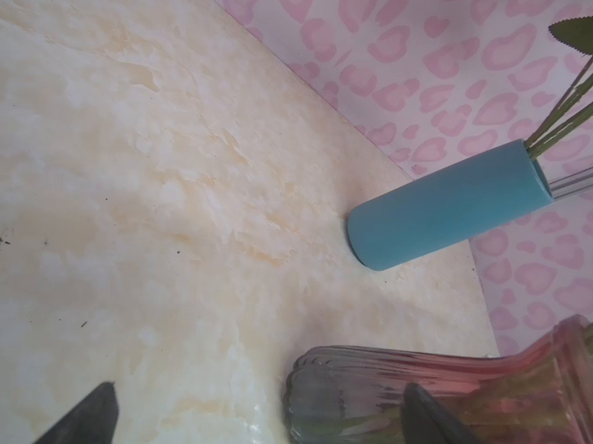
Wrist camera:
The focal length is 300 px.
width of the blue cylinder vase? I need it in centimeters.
That'd be about 8.3 centimetres.
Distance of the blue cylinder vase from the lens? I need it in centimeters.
The depth is 32.0 centimetres.
